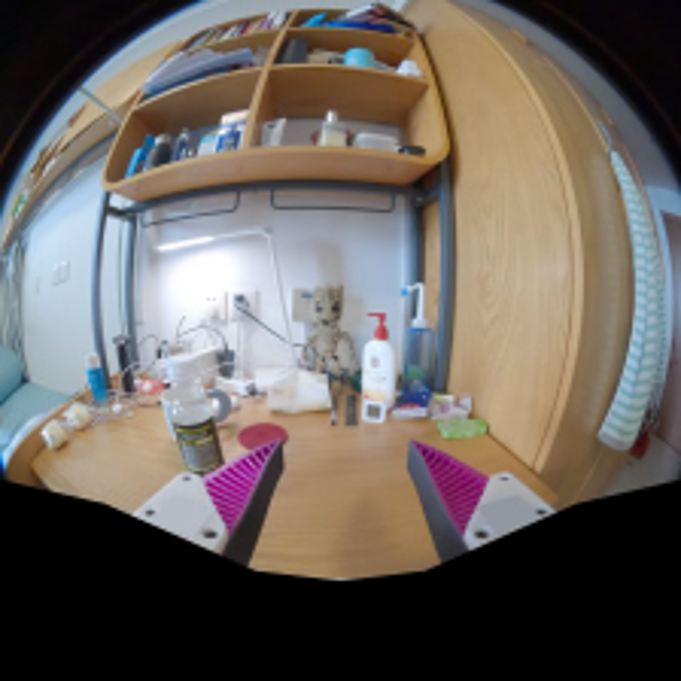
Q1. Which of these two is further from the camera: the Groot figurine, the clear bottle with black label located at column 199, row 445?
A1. Groot figurine

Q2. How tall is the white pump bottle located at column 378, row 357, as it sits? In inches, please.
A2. 5.3

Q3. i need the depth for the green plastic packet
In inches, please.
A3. 17.3

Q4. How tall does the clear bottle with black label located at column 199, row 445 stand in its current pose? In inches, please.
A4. 5.8

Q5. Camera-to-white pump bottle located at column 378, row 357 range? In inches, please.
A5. 20.5

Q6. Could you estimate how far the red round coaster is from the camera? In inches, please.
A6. 16.8

